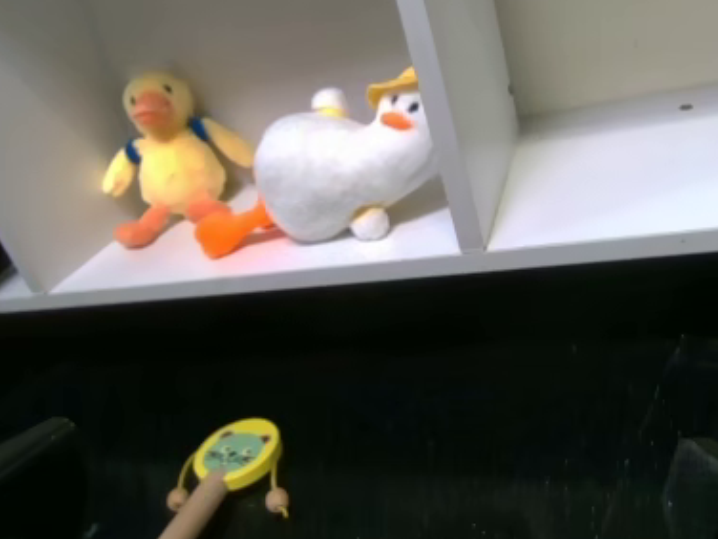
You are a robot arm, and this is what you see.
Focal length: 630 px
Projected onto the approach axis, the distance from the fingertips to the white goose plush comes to 25.5 cm.
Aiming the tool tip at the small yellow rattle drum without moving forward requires 8.3 cm left and 19.0 cm down.
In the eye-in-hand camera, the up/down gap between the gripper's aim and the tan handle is 19.2 cm down.
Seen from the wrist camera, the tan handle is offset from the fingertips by 10.0 cm left.
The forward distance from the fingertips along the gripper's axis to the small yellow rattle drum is 17.0 cm.
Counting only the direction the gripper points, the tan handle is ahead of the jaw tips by 12.8 cm.
